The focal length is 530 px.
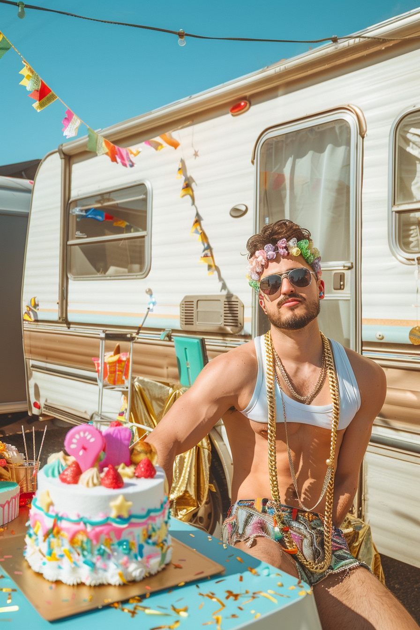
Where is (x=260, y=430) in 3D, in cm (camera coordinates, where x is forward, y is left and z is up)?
(235, -22, -51)

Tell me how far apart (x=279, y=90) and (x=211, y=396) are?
226cm

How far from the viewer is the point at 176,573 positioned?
4.59 feet

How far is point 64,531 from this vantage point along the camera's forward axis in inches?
52.3

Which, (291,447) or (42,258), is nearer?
(291,447)

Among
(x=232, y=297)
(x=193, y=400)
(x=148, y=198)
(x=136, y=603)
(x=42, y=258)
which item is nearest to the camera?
(x=136, y=603)

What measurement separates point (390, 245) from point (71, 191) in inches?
136

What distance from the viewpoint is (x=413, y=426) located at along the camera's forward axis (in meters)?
2.79

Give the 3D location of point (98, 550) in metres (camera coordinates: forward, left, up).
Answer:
(1.32, 0.28, -0.59)

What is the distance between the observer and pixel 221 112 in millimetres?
3834

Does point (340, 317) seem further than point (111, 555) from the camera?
Yes

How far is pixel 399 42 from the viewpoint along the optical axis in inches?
114

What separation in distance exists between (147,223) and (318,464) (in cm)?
271

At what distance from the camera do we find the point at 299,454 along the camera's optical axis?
2346mm

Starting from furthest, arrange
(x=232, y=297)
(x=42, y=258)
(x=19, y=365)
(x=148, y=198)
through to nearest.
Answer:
1. (x=19, y=365)
2. (x=42, y=258)
3. (x=148, y=198)
4. (x=232, y=297)

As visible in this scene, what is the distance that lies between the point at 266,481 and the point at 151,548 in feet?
3.35

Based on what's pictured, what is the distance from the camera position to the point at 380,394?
244 cm

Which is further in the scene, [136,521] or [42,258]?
[42,258]

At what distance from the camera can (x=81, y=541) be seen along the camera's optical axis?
51.9 inches

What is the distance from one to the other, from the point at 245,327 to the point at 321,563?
1.80 m

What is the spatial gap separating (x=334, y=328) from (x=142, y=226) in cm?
195

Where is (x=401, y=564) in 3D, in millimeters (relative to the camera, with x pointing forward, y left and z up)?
(3992, -1452, -1888)

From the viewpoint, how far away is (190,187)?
4043 millimetres
